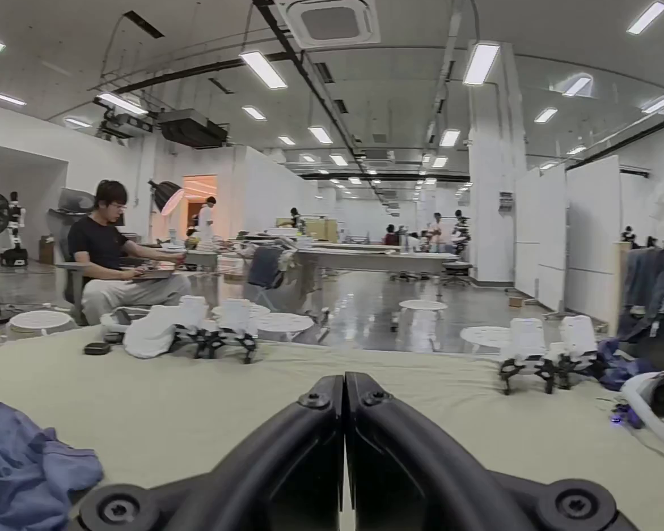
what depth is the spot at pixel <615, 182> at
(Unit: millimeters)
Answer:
About 2299mm
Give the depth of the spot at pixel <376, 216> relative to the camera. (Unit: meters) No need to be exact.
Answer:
About 7.60m
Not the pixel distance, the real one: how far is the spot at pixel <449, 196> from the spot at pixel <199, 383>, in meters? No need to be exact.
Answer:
About 7.22m
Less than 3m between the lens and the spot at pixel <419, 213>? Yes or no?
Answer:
No
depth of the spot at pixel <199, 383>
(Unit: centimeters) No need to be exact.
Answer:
About 76cm
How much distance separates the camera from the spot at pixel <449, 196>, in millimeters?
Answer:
About 7008mm
